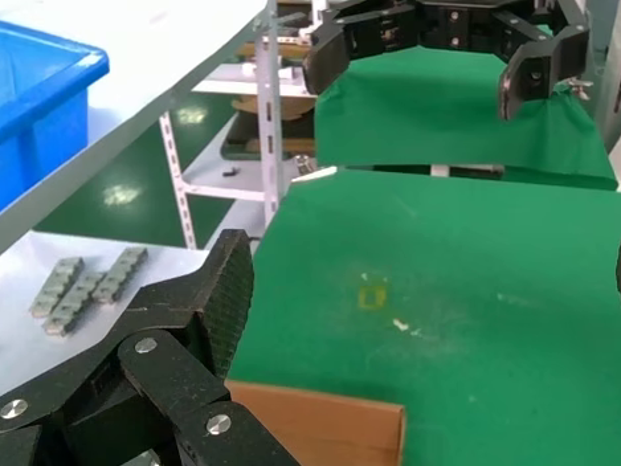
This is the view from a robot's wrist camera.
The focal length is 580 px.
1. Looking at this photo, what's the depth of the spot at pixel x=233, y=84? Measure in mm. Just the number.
1550
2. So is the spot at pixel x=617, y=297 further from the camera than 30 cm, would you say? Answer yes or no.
yes
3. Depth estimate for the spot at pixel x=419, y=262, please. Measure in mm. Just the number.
721
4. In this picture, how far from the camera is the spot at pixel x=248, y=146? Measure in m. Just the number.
1.914
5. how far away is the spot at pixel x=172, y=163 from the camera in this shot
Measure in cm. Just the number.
175.4
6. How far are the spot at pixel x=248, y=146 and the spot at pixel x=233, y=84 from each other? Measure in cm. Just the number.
38.0
